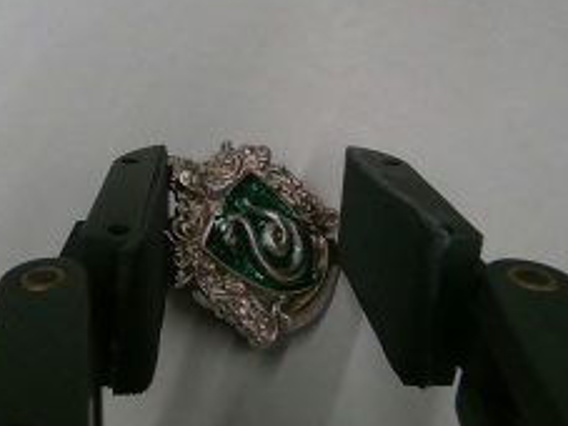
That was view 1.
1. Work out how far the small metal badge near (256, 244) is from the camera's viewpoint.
About 9.6 cm from the camera.
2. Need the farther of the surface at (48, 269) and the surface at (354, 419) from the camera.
The surface at (354, 419), by depth.
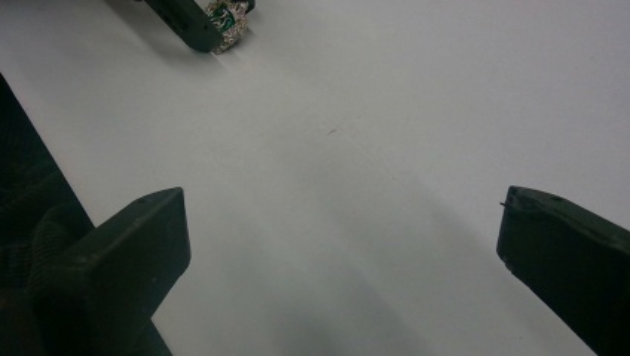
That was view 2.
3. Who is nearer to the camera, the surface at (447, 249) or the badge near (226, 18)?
The surface at (447, 249) is the nearer one.
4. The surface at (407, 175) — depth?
I'd estimate 16.6 cm.
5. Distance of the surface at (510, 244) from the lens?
The camera is 8.9 cm from the surface at (510, 244).
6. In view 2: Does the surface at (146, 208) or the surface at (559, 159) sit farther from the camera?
It's the surface at (559, 159).
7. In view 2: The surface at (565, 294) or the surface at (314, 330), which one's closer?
The surface at (565, 294) is closest.
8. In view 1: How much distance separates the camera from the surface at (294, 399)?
10.5 cm from the camera.
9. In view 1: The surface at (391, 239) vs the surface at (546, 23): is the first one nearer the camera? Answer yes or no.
yes
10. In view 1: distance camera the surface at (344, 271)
Close to 9.9 cm.
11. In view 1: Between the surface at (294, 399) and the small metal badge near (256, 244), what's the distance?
About 3.2 cm, straight-line.
